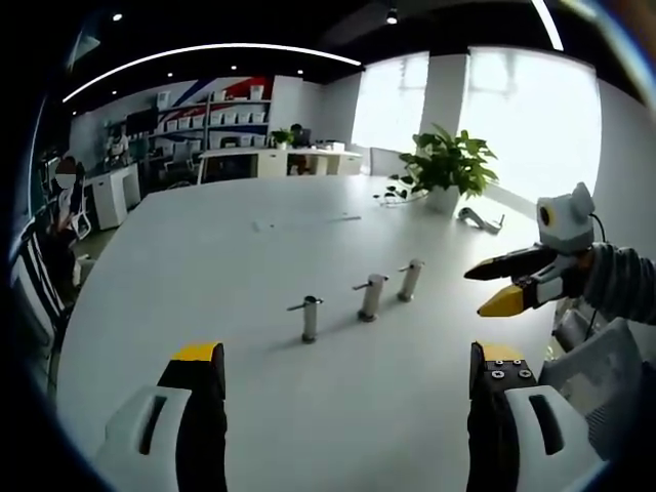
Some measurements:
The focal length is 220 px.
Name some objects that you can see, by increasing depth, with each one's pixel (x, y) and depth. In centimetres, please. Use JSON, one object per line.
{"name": "small metal cylinder", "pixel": [310, 305], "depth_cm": 21.1}
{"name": "small metal cylinder", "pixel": [374, 285], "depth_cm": 25.4}
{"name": "white desk", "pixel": [346, 323], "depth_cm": 27.5}
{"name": "small metal cylinder", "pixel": [413, 270], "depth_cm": 30.1}
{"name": "green potted plant", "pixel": [444, 166], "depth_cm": 71.4}
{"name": "white desk", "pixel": [264, 162], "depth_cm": 258.8}
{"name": "white cabinet", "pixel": [272, 162], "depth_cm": 262.7}
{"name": "green potted plant", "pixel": [282, 136], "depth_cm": 291.4}
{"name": "white storage box", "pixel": [198, 121], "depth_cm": 340.6}
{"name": "white storage box", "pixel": [215, 117], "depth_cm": 358.8}
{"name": "white storage box", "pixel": [230, 118], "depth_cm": 375.4}
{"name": "white storage box", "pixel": [256, 91], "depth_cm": 376.3}
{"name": "white storage box", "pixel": [243, 118], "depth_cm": 392.9}
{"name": "white storage box", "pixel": [258, 140], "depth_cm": 435.9}

